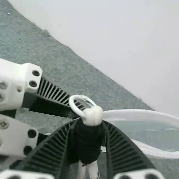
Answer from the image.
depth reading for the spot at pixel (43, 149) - 9.5cm
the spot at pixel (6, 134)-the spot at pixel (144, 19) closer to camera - the spot at pixel (6, 134)
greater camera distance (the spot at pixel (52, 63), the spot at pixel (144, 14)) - the spot at pixel (52, 63)
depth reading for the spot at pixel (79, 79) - 47.6cm
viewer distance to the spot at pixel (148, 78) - 48.1cm
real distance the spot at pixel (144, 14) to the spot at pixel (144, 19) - 1.1cm
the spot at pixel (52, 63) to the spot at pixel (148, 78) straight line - 27.9cm
